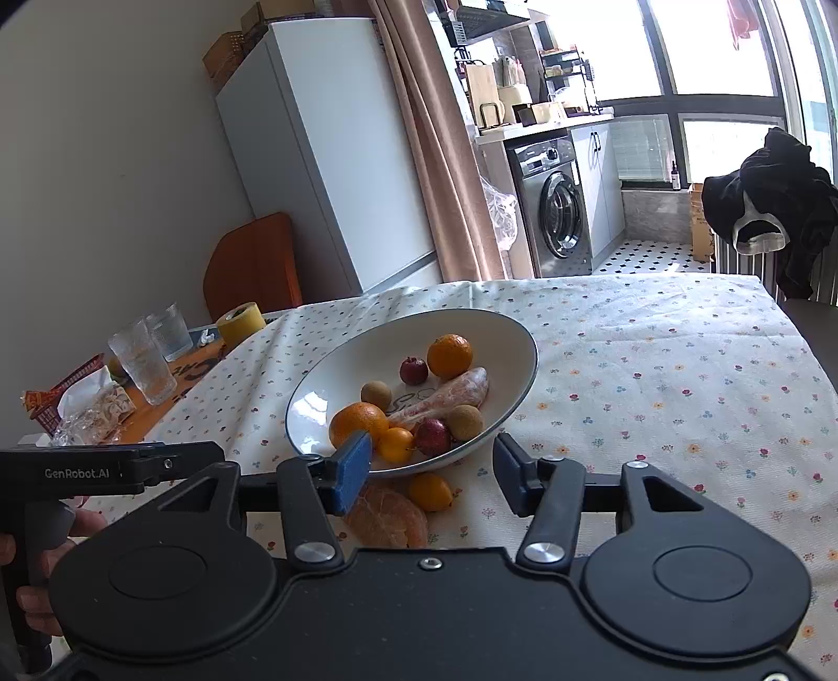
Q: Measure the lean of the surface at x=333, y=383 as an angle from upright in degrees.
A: roughly 48°
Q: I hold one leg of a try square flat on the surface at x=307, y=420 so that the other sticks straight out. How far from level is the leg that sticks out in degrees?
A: roughly 47°
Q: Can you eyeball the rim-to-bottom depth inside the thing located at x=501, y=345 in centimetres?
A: roughly 3.4 cm
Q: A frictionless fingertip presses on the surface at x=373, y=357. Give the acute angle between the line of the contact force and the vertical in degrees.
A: roughly 39°
